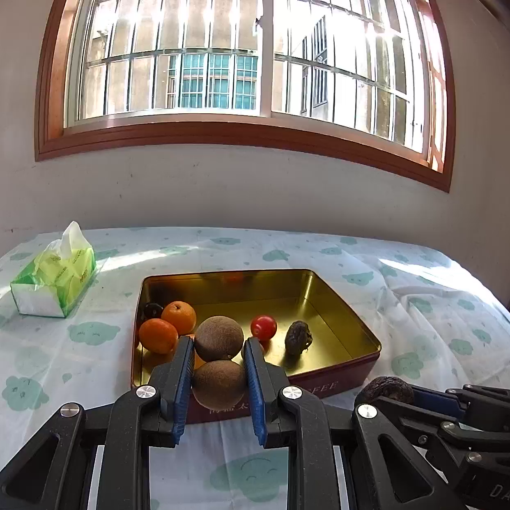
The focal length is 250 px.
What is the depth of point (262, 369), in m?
0.094
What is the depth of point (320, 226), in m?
0.744
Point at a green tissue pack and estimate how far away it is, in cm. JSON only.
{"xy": [48, 288], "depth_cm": 27.7}
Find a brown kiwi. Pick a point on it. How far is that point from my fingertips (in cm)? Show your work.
Where the fingertips would meet: at (217, 344), depth ≈ 13.1 cm
Brown kiwi: at (219, 336), depth ≈ 11.5 cm
Ahead = object depth - fingertip depth = 11.5 - 13.1 = -1.6 cm
Right of the fingertips ≈ 0.1 cm
Down from the fingertips ≈ -0.8 cm
Distance = sqrt(ahead^2 + right^2 + down^2) = sqrt((-1.6)^2 + 0.1^2 + (-0.8)^2) = 1.8 cm
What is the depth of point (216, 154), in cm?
65.4
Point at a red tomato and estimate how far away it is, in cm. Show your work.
Position in the image: (263, 327)
Edge pixels: (250, 328), (276, 328)
Span in the image = 276 - 250 = 26 px
Physical span ≈ 3.0 cm
Depth = focal length * physical span / span in the image = 250 * 3.0 / 26 = 28.8 cm
